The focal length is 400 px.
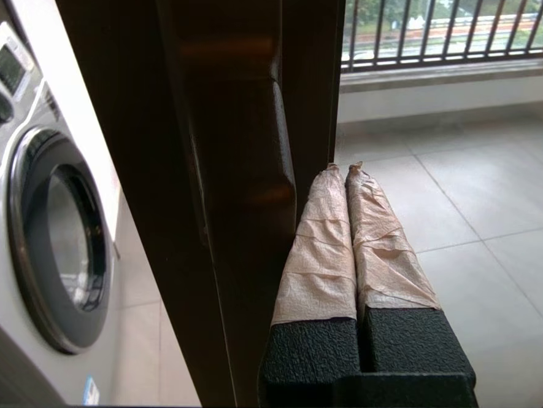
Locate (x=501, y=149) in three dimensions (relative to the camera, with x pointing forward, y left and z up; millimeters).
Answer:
(2099, -1268, 300)

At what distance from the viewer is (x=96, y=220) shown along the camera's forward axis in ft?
3.458

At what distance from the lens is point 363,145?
2.178 m

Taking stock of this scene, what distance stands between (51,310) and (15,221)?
0.191 metres

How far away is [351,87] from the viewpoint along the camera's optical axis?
7.112 feet

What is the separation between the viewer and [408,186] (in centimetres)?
193.3

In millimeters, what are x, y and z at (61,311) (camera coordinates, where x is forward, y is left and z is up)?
(822, 407, -210)

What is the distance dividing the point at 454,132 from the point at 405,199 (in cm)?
69.5

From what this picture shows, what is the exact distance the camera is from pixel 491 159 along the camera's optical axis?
204.9 centimetres

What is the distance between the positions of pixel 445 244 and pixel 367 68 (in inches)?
45.06

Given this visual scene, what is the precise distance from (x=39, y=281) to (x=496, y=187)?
1932mm

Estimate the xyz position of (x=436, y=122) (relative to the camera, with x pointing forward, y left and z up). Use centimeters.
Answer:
(230.4, -98.3, 48.5)

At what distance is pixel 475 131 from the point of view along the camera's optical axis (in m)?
2.239

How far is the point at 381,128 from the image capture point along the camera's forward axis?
2.280 m

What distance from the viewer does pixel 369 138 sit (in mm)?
2224

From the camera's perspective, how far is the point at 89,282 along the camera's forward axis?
1008mm
